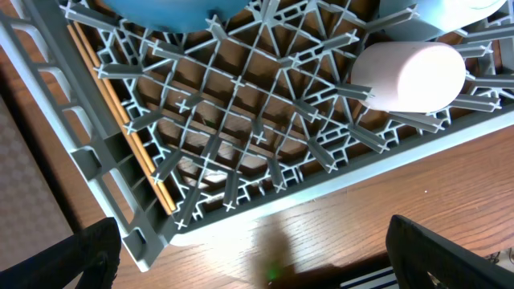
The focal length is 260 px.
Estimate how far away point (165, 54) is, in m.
0.254
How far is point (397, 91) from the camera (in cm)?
22.1
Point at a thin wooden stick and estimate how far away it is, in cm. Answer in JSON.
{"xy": [104, 84], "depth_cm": 28.9}
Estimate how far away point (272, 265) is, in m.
0.385
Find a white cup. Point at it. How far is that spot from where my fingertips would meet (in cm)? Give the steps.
Where the fingertips would meet: at (253, 239), depth ≈ 9.5 cm
White cup: at (413, 71), depth ≈ 21.3 cm
Ahead = object depth − fingertip depth = 21.3 − 9.5 = 11.8 cm
Right of the fingertips ≈ 13.1 cm
Down from the fingertips ≈ -9.4 cm
Total distance = √(ahead² + right² + down²) = √(11.8² + 13.1² + (-9.4)²) = 20.0 cm
